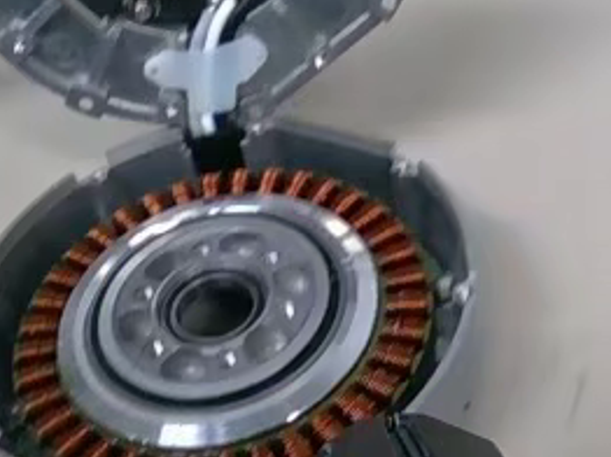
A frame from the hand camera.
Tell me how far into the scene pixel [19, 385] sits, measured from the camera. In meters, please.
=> 0.163
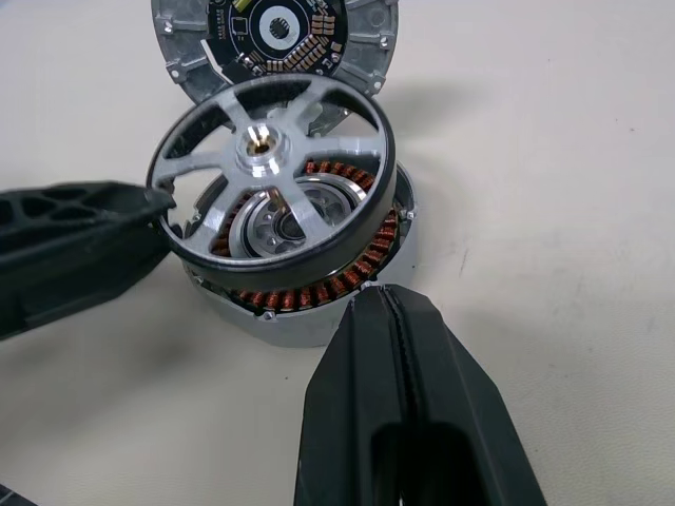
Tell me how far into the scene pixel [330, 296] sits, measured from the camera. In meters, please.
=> 0.118
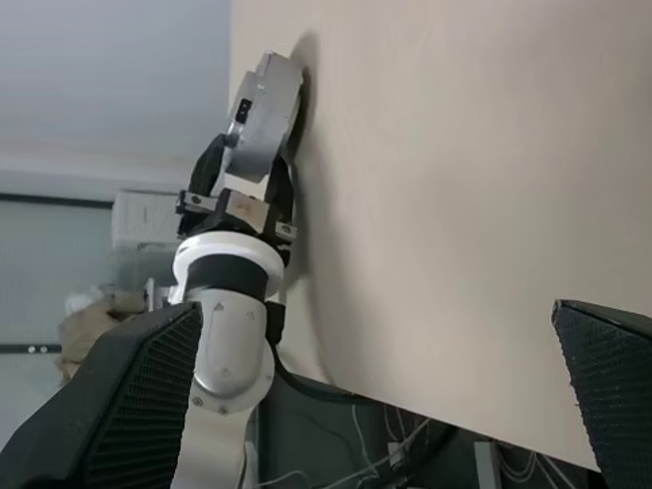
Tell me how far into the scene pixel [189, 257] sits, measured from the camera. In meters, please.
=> 0.313
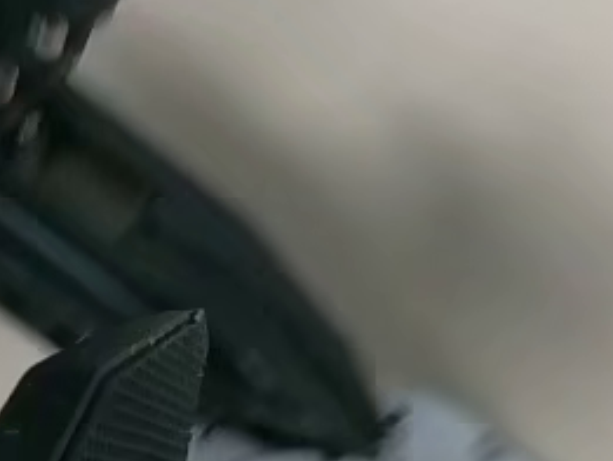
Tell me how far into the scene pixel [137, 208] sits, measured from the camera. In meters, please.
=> 0.135
